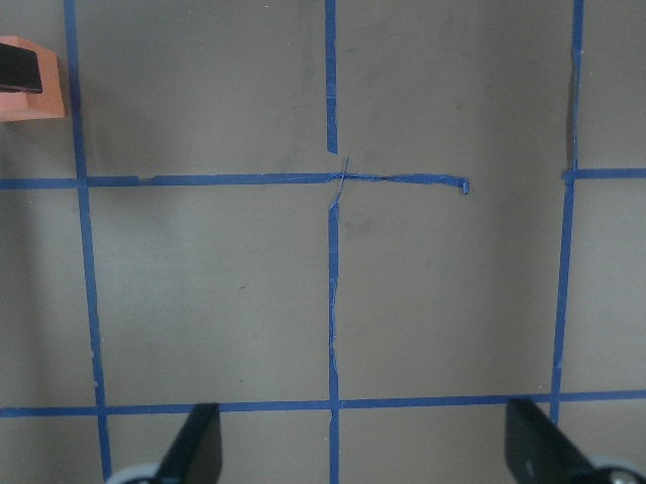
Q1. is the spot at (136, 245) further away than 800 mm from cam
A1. No.

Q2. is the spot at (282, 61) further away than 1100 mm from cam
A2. No.

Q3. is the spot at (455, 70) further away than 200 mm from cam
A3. Yes.

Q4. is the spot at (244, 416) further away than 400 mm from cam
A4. Yes.

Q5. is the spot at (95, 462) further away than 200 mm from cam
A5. Yes.

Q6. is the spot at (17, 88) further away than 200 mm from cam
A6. Yes.

